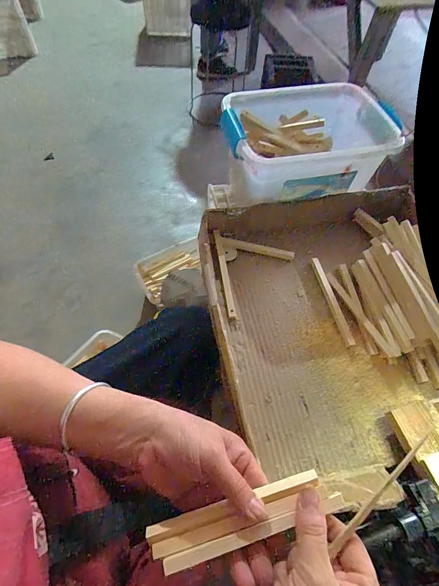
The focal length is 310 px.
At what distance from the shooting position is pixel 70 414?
0.296 m

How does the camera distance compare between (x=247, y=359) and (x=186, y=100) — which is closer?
(x=247, y=359)

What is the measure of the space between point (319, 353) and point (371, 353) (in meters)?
0.076

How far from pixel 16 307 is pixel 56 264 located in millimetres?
216

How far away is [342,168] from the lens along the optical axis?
507 mm

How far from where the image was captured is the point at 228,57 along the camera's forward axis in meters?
2.123

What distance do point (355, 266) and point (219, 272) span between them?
0.227 m

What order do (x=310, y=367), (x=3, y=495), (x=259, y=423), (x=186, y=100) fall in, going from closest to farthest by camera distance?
(x=3, y=495) < (x=259, y=423) < (x=310, y=367) < (x=186, y=100)

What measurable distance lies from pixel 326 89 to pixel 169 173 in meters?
1.176

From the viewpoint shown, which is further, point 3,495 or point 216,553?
point 216,553

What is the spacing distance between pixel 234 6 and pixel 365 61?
1.516 metres

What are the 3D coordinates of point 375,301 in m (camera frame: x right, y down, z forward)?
(0.244, 0.013, 0.486)

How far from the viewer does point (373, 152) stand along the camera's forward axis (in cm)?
48.4

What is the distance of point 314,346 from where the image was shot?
1.526 feet

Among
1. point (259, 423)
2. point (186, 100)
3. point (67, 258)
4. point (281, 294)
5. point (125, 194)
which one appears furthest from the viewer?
point (186, 100)

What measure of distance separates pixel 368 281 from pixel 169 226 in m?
1.055

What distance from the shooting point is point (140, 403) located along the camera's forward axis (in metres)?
0.308

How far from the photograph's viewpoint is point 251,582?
0.816ft

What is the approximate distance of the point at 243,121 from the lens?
0.531m

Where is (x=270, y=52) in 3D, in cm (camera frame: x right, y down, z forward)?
(31.7, -148.9, 192.5)

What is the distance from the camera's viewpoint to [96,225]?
1.323 meters

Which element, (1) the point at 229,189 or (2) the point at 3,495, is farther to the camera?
(1) the point at 229,189

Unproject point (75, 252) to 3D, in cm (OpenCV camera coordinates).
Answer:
(-59.3, -16.6, 128.0)
